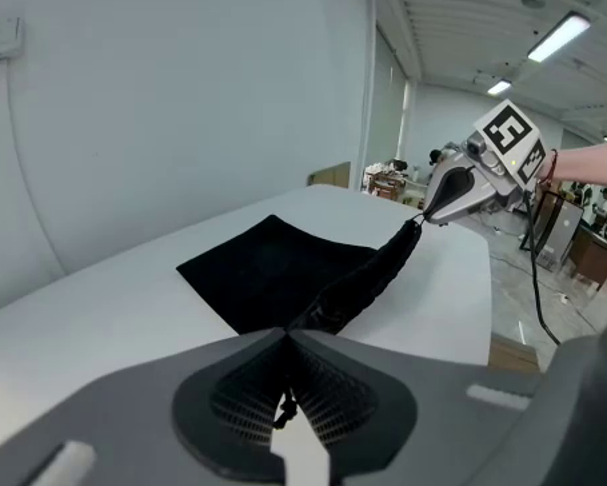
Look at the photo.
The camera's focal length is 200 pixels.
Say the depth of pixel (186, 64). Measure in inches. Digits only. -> 14.0
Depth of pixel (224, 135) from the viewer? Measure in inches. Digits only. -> 21.7
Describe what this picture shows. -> Two grippers, one in the foreground and one held by a person at the right, are working with a black cloth on a white table in a workshop-like room.
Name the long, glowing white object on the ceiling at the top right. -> A fluorescent ceiling light
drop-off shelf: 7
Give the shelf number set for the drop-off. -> 7
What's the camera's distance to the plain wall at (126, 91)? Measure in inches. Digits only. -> 10.8
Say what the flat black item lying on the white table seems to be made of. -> Fabric
